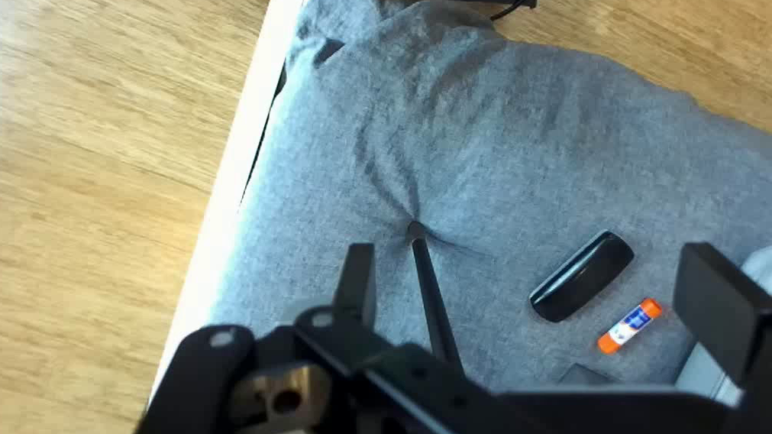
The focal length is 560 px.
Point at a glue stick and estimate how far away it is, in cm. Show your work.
Pixel: (647, 311)
Edges: (600, 349), (656, 303)
Apparent size = sqrt((656 - 600)^2 + (349 - 303)^2) = 72 px
Physical size: about 11.0 cm
Depth = focal length * physical size / apparent size = 560 * 11.0 / 72 = 85.6 cm
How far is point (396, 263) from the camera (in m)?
0.806
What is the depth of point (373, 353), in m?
0.099
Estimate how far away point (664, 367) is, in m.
0.894
